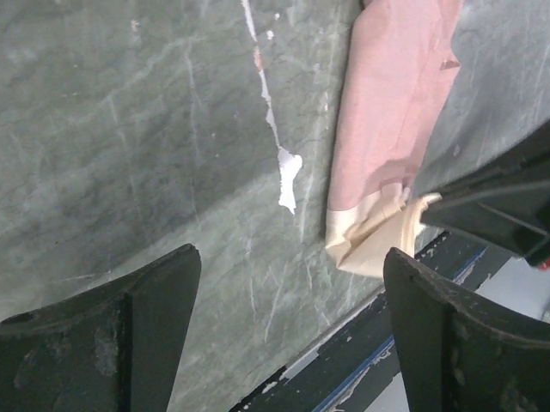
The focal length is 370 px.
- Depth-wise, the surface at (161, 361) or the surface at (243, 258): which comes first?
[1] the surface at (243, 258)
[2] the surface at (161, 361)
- [2]
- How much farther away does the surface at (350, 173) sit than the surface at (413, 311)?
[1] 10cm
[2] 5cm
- [1]
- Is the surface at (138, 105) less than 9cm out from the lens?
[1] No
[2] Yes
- [1]
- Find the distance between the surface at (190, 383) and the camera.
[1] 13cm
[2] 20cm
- [2]
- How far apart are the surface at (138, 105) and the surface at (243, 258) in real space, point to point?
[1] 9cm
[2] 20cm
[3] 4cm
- [1]
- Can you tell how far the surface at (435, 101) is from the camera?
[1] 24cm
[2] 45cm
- [1]
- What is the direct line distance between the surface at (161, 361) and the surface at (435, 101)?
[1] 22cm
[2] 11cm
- [1]
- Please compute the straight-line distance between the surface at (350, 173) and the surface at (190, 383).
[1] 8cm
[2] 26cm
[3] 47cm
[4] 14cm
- [4]
